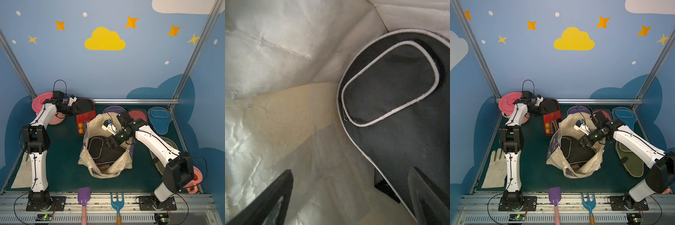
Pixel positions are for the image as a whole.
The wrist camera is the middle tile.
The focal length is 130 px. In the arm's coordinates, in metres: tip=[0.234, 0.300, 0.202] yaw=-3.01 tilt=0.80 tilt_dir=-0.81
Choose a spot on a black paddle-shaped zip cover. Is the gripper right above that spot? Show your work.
Black paddle-shaped zip cover: at (409, 116)
Spot straight below the gripper: (386, 153)
Error right in the image: about 0.037 m
Error up in the image: about 0.053 m
Image right, in the arm's axes = (cos(yaw), sin(yaw)) = (cos(-3.01), sin(-3.01)) = (-0.991, -0.131)
Image up, in the arm's axes = (-sin(yaw), cos(yaw)) = (0.131, -0.991)
Move = error right * image right + error up * image up = 0.037 * (-0.991, -0.131) + 0.053 * (0.131, -0.991) = (-0.030, -0.057) m
New position = tip + move = (0.234, 0.300) + (-0.030, -0.057) = (0.204, 0.243) m
Distance to move = sqrt((-0.030)^2 + (-0.057)^2) = 0.064 m
Lined up (within 0.02 m)? 0.064 >= 0.02, so no
